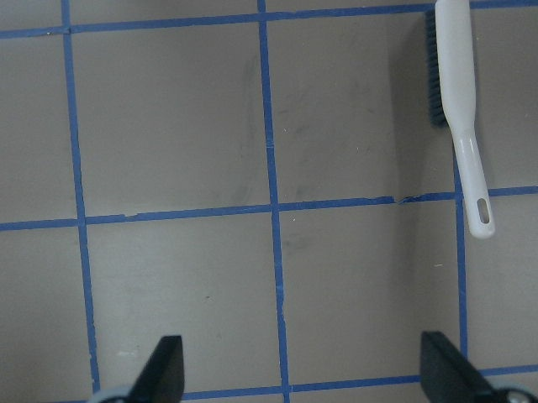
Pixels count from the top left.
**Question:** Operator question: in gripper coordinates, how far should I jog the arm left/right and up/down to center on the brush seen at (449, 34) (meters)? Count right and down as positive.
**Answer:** (+0.188, -0.221)

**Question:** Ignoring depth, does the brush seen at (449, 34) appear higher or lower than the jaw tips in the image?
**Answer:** higher

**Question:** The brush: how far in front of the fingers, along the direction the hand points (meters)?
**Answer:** 0.297

